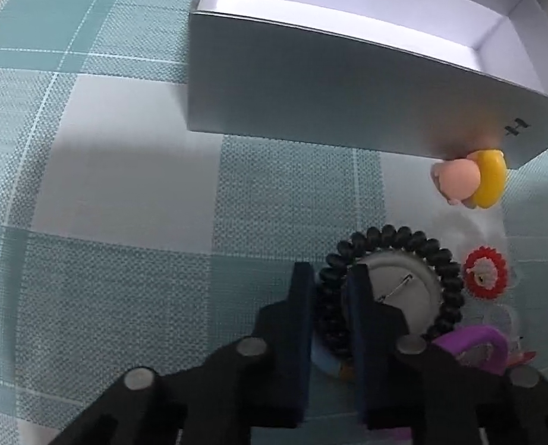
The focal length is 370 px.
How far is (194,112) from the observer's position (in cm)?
13.3

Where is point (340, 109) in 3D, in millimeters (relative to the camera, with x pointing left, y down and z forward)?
(-24, -42, 130)

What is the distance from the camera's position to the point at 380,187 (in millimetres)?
154

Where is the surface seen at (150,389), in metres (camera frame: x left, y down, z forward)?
(0.027, 0.035, 0.068)

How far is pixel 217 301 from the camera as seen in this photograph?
0.13m

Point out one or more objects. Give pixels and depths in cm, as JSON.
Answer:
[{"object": "checked tablecloth", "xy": [60, 169], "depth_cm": 12.8}, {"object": "black coil", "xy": [390, 240], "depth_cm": 12.2}, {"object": "red flower charm", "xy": [485, 271], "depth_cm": 13.8}, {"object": "round pin badge", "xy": [400, 287], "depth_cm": 11.9}]

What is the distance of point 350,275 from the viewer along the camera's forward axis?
0.11 meters

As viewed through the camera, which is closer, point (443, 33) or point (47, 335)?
point (47, 335)

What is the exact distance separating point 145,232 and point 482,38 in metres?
0.23

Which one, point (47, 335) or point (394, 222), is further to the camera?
point (394, 222)

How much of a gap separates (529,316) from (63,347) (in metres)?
0.20

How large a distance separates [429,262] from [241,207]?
0.238 feet

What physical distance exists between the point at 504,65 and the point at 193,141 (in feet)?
0.61

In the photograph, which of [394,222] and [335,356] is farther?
[394,222]

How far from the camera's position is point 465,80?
0.11m

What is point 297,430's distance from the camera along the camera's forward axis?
117mm

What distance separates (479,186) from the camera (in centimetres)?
14.7

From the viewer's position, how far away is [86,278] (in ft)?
0.39
